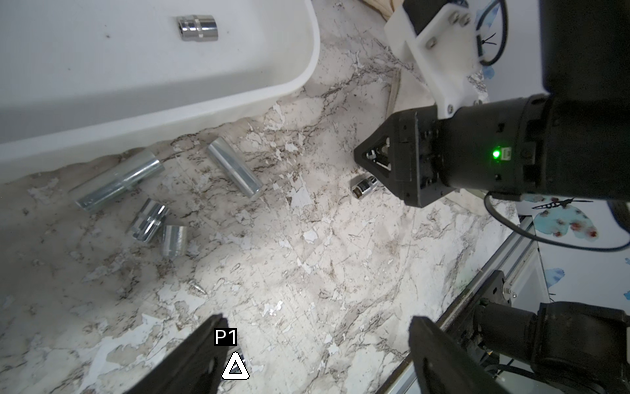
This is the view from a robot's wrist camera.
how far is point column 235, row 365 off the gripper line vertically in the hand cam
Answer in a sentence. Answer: Move 8.5 centimeters down.
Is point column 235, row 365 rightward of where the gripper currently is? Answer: No.
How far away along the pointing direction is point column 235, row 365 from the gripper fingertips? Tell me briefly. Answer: Around 3.1 centimeters to go.
